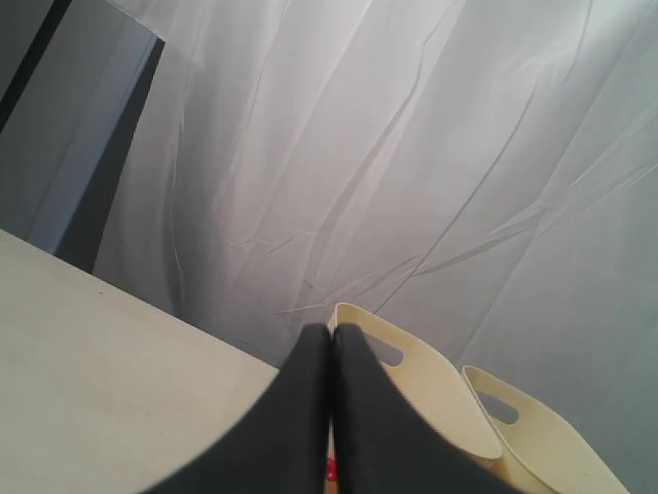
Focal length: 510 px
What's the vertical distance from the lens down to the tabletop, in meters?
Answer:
The camera is at 0.321 m.
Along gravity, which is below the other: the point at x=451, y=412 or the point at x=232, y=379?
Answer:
It's the point at x=232, y=379.
